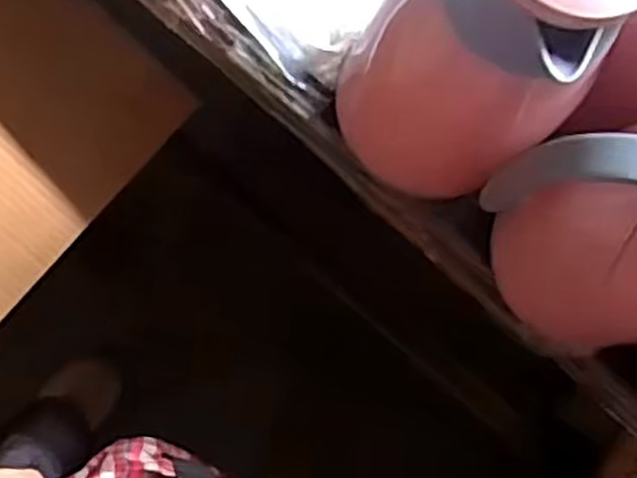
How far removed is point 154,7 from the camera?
630mm

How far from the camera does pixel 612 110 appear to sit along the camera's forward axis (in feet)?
1.883

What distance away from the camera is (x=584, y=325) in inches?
22.16

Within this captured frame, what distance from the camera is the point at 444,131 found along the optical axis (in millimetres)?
542

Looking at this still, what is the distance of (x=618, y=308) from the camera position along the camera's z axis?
0.526 m

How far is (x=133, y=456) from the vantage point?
53.8 centimetres

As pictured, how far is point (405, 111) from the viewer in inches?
21.41

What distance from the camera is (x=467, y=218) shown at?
2.063 feet
